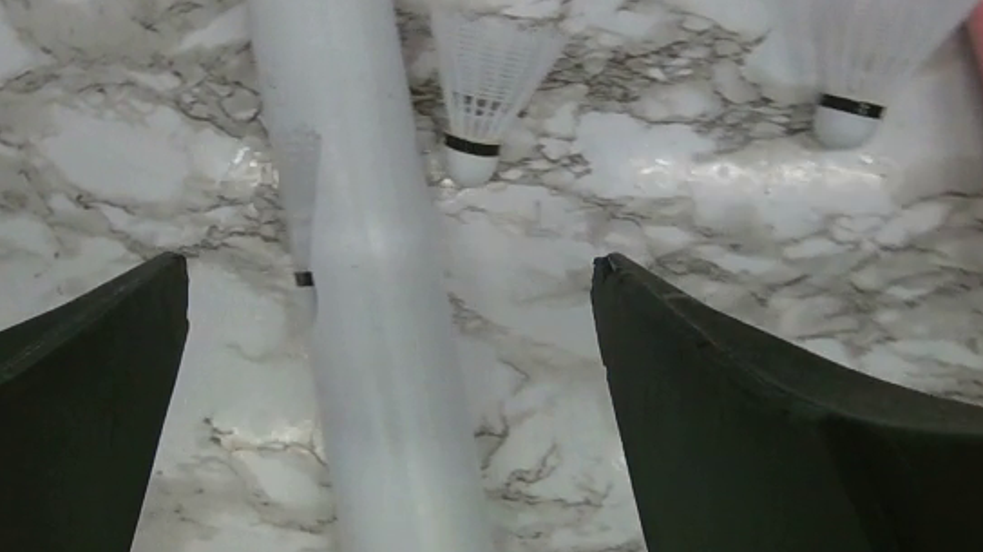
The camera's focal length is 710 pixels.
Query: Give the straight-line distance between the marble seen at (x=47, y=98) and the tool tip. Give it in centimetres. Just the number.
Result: 28.7
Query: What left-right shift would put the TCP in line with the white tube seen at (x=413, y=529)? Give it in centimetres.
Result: right: 0.3
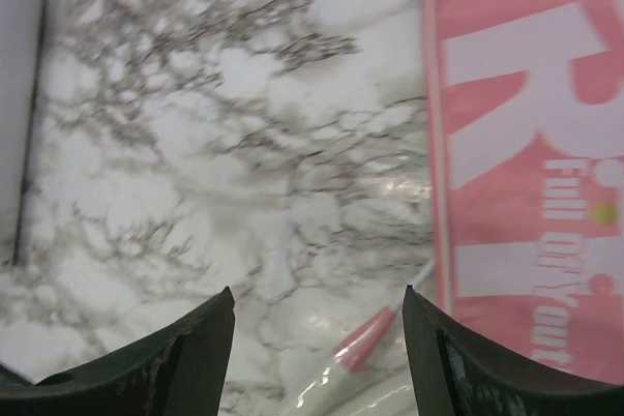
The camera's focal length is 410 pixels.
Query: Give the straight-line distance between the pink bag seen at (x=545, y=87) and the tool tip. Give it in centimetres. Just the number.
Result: 15.9
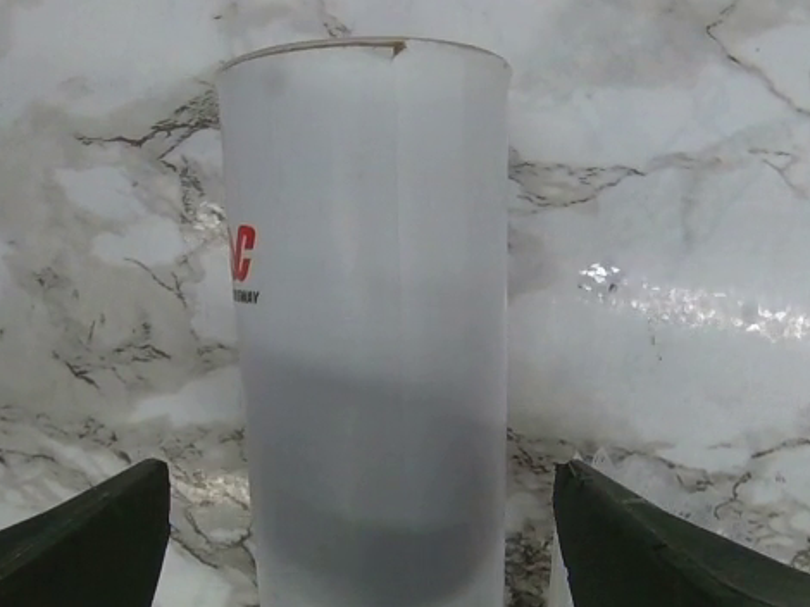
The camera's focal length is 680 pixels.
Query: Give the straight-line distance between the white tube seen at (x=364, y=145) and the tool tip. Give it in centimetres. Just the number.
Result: 6.8
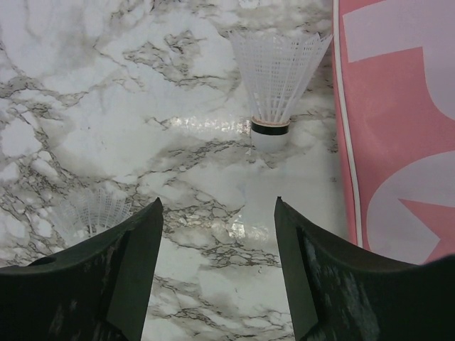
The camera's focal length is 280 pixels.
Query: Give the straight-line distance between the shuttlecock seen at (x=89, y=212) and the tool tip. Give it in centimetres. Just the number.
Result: 18.6
